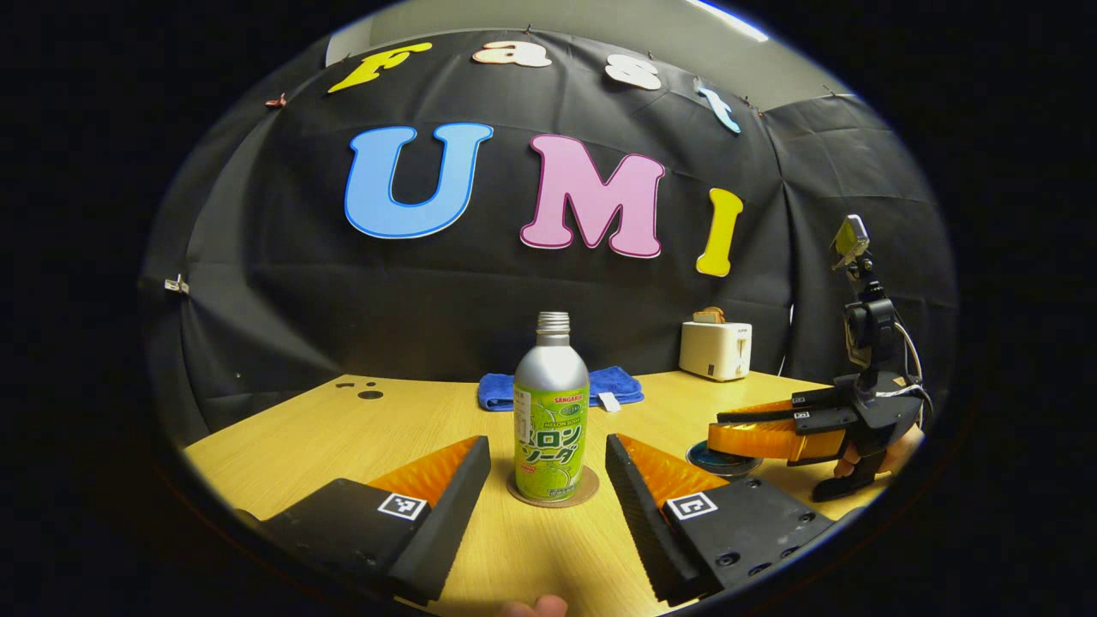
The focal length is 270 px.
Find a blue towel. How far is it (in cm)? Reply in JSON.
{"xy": [611, 380], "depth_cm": 58.1}
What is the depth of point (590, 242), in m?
0.574
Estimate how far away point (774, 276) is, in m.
0.702
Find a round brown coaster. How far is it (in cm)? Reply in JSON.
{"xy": [588, 478], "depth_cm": 24.0}
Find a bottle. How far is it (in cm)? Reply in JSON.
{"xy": [550, 374], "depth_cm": 19.3}
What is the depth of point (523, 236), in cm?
53.7
